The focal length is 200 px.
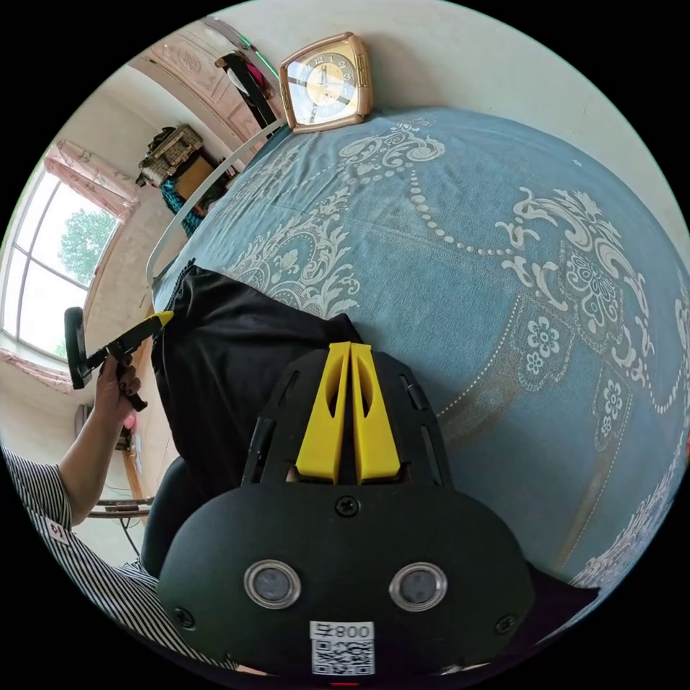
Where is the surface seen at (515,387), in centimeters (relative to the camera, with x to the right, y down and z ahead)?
(15.4, 3.8, 14.1)

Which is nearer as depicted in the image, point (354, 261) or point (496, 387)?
point (496, 387)

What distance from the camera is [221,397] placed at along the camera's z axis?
24.6 cm

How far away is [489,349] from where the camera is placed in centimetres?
16.0

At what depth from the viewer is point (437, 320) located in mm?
188

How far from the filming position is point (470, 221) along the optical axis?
0.198 metres

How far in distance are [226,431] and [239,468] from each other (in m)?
0.053

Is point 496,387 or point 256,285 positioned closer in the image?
point 496,387

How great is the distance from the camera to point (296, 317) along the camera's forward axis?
0.235 metres

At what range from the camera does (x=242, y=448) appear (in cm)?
21.5

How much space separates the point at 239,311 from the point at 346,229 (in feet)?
0.656

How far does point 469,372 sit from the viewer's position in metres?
0.163

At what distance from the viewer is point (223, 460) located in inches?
8.61

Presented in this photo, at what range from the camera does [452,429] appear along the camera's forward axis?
0.511 ft

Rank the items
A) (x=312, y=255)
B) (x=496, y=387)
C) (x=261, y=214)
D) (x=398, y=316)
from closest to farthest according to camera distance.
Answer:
(x=496, y=387), (x=398, y=316), (x=312, y=255), (x=261, y=214)

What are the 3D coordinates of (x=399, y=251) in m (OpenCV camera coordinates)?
(0.065, -0.113, 0.226)

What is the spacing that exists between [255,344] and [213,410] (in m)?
0.118

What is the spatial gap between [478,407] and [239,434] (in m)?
0.267

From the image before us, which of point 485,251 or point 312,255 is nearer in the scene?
point 485,251

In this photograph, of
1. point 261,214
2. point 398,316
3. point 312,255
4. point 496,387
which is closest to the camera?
point 496,387

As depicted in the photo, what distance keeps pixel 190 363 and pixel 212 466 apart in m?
0.174

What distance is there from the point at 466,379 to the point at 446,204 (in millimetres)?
231

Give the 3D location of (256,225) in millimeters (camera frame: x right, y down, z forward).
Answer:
(-198, -267, 386)
